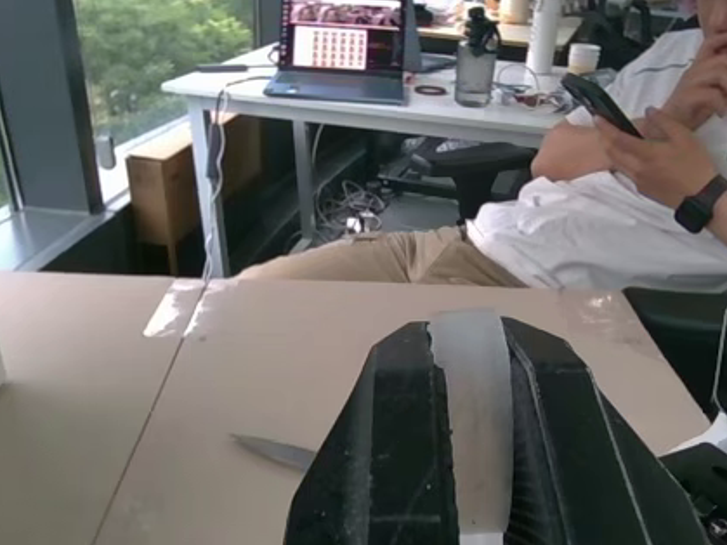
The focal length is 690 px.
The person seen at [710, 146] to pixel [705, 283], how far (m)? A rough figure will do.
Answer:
0.18 meters
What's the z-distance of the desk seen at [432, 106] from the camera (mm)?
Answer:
1470 millimeters
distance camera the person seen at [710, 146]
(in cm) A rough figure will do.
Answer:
87 centimeters
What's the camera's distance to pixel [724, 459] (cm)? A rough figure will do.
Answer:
18 centimeters
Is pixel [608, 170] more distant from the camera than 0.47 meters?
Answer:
yes
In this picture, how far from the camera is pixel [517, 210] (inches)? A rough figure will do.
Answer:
40 inches
